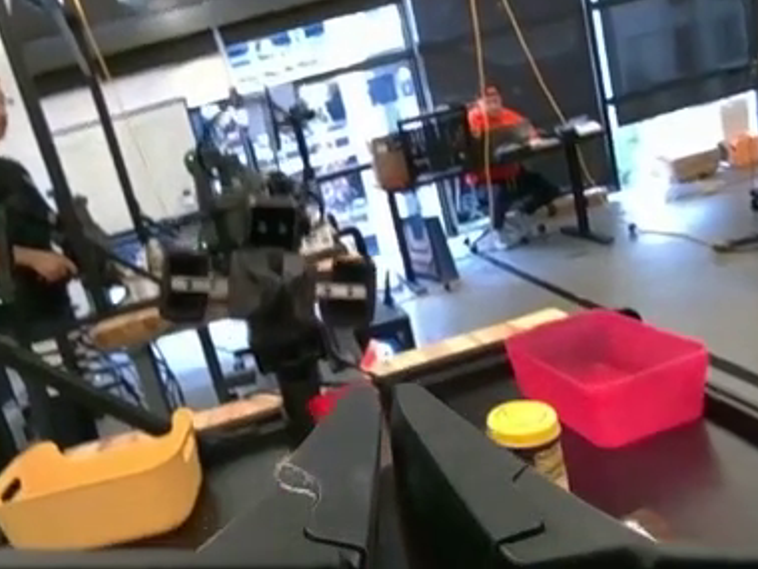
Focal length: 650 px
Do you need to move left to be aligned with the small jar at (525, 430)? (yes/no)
No.
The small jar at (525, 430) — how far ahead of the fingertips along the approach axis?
Roughly 29.1 centimetres.
